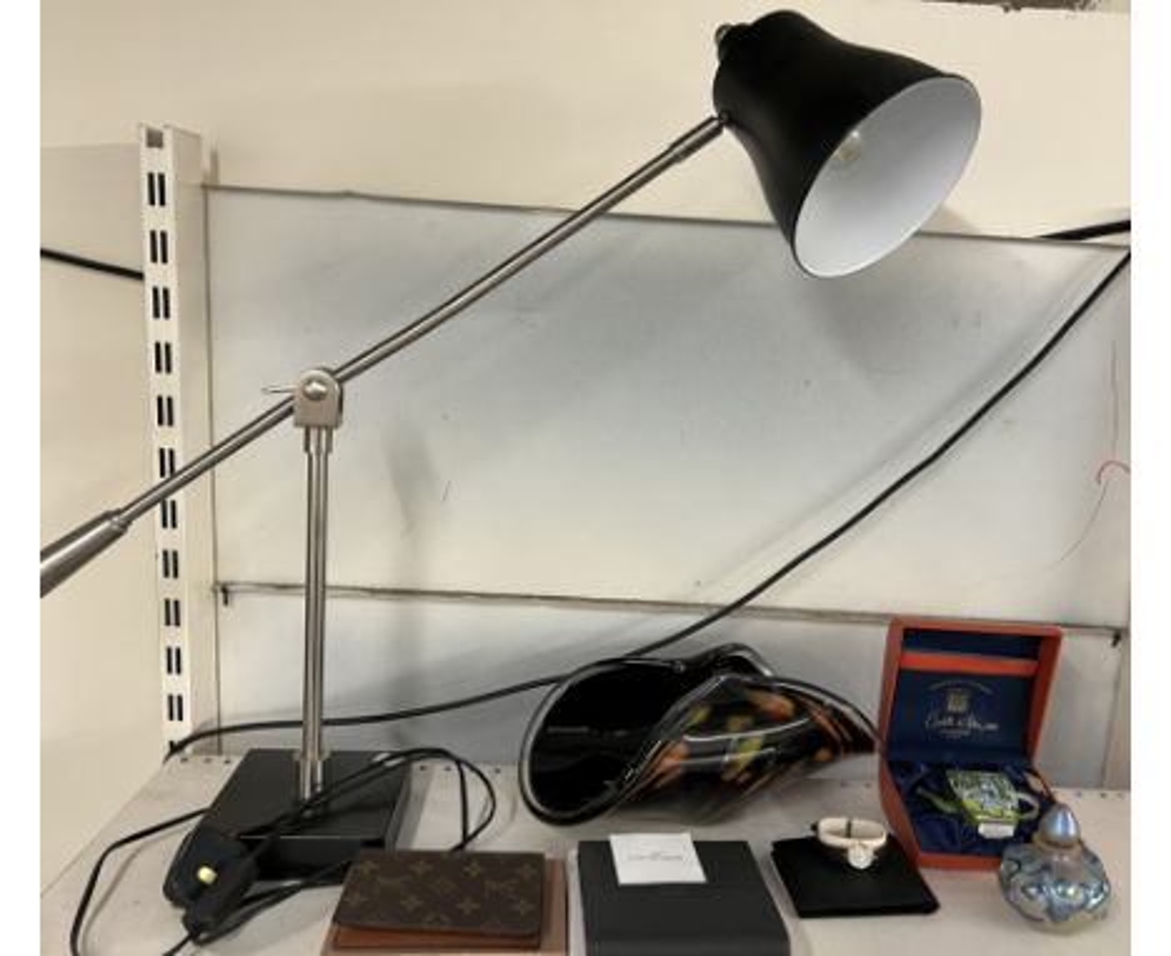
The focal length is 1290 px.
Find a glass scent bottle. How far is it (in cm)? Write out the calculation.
Position in the image: (1057, 877)
Endpoints: (1042, 817), (1072, 929)
Size in pixels = √((1072 − 1042)² + (929 − 817)²) = 116 px
Real size ≈ 7.7 cm
Depth = focal length × real size / size in pixels = 1290 × 7.7 / 116 = 85.6 cm
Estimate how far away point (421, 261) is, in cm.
104.9
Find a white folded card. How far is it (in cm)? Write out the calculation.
Position in the image: (656, 859)
Endpoints: (611, 852), (701, 867)
Size in pixels = √((701 − 611)² + (867 − 852)²) = 91 px
Real size ≈ 6.1 cm
Depth = focal length × real size / size in pixels = 1290 × 6.1 / 91 = 86.5 cm
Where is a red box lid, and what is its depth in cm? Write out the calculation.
Position in the image: (967, 689)
Endpoints: (882, 706), (1054, 671)
Size in pixels = √((1054 − 882)² + (706 − 671)²) = 176 px
Real size ≈ 13.8 cm
Depth = focal length × real size / size in pixels = 1290 × 13.8 / 176 = 101.1 cm
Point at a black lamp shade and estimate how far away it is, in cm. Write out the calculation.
Position in the image: (841, 136)
Endpoints: (724, 31), (929, 213)
Size in pixels = √((929 − 724)² + (213 − 31)²) = 274 px
Real size ≈ 17.2 cm
Depth = focal length × real size / size in pixels = 1290 × 17.2 / 274 = 81.0 cm
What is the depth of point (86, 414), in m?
1.097
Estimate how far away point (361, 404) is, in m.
1.064
